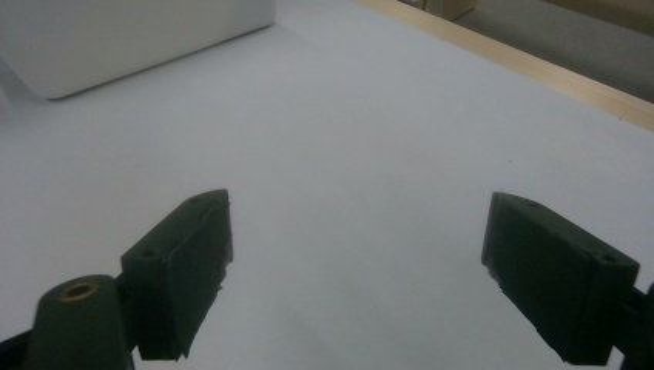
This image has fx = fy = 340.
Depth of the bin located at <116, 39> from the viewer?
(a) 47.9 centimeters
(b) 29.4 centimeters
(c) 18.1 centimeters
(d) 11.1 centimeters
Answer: b
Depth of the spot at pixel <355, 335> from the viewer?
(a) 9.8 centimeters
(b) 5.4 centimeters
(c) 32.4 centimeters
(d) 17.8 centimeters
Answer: d
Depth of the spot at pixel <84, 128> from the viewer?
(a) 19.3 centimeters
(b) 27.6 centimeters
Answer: b
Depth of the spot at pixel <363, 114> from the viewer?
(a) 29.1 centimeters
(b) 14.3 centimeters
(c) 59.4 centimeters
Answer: a
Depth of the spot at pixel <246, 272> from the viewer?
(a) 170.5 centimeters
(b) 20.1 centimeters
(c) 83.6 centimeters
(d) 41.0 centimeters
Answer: b
